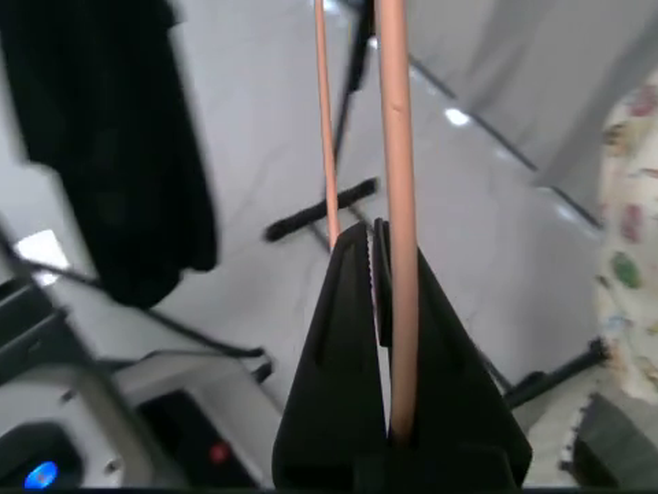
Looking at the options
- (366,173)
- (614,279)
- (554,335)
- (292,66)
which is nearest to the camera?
(614,279)

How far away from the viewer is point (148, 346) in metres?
1.068

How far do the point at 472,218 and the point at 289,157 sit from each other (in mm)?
616

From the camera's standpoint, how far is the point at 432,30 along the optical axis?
1.628 meters

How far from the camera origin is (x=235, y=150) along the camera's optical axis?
141.7 cm

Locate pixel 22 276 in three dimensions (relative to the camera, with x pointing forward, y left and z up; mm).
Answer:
(352, 242, -23)

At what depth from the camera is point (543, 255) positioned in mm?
1374

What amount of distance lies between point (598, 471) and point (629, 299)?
0.571 meters

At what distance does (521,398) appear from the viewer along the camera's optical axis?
90.7 cm

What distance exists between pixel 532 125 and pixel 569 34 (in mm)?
303

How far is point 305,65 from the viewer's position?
5.503 feet

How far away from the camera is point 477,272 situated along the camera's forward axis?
1309mm

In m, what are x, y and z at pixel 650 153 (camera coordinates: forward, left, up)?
(0.560, -0.415, 0.121)

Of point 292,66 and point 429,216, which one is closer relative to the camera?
point 429,216

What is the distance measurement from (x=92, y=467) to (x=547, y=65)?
154.1 cm

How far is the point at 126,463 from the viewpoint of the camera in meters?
0.308

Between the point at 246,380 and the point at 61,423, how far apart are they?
22.51 inches

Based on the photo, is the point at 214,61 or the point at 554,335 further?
the point at 214,61

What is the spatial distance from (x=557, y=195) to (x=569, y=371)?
89.3 cm

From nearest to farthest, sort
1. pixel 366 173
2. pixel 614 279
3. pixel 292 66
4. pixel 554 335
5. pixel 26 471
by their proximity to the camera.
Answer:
pixel 26 471 → pixel 614 279 → pixel 554 335 → pixel 366 173 → pixel 292 66

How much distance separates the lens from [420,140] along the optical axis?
1.550 m

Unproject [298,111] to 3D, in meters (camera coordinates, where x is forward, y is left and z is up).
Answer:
(1.547, 0.105, 0.470)

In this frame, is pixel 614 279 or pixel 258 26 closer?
pixel 614 279
